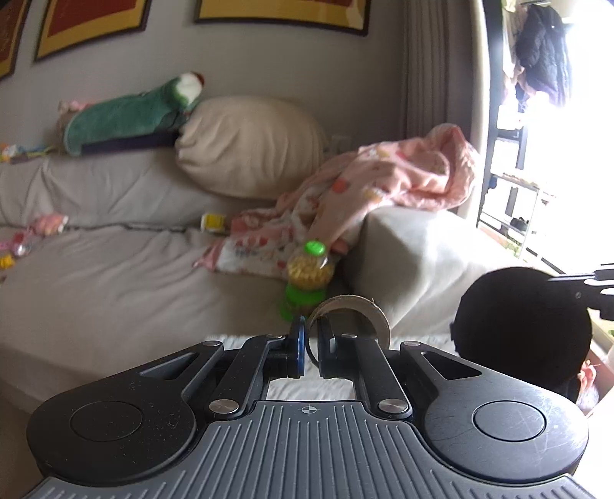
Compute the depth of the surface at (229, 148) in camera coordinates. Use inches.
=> Roughly 30.1in from the viewpoint.
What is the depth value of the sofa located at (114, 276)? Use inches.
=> 21.7in.
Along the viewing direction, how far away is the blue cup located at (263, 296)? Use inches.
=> This photo doesn't show any blue cup.
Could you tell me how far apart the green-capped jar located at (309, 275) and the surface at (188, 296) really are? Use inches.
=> 9.9in or so.
